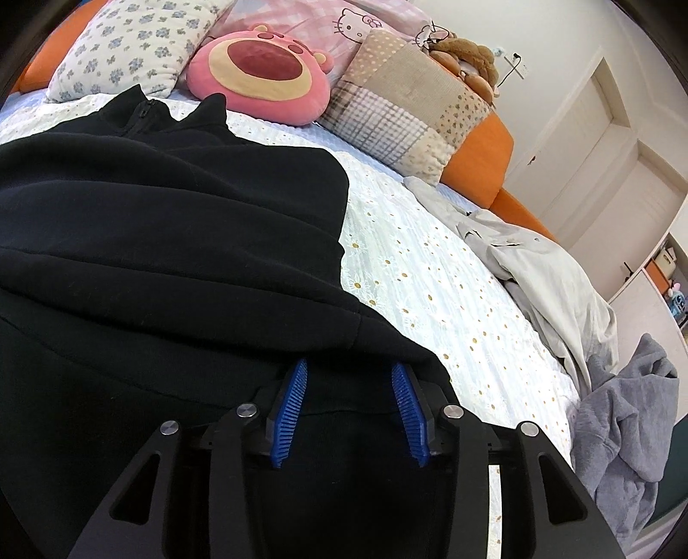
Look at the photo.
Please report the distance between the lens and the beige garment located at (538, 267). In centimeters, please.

33 centimeters

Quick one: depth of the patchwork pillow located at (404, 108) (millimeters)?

515 millimeters

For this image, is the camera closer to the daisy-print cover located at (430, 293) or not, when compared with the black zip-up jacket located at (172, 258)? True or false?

False

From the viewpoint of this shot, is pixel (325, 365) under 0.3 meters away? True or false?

True

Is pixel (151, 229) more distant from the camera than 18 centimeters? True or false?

False

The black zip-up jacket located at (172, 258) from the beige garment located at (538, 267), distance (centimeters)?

43 centimeters

